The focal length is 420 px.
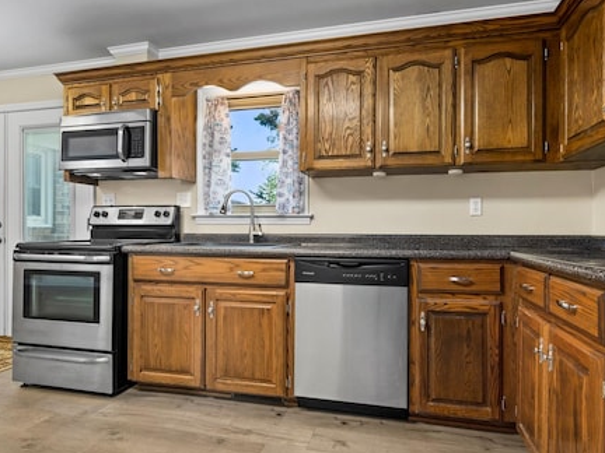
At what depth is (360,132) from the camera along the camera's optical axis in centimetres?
262

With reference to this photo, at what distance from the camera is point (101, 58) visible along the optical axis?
369 cm

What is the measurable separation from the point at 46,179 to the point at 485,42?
148 inches

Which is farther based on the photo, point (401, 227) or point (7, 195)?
point (7, 195)

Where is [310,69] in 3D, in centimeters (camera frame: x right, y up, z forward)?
(5, 101, 271)

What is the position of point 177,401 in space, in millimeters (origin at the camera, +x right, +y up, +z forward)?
(-747, -1054, 2588)

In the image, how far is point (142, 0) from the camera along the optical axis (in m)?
2.72

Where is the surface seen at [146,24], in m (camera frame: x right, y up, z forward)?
(-1.10, 1.44, 3.04)

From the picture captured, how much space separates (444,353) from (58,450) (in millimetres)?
1921

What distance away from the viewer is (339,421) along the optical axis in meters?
2.29

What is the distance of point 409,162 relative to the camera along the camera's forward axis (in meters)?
2.54

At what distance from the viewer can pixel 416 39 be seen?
2.48 meters

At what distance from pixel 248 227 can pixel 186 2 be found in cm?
155

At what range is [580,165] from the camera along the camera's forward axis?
2.46 metres

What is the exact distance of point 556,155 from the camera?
2.31m

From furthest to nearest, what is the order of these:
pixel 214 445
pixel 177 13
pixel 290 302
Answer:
pixel 177 13 → pixel 290 302 → pixel 214 445

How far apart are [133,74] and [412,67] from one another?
2.01 m

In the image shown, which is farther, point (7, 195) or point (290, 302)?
point (7, 195)

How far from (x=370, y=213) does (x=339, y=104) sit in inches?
30.5

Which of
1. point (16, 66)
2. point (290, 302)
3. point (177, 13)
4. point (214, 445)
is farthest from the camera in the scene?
point (16, 66)

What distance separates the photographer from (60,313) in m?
2.77

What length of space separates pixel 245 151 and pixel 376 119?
113 cm
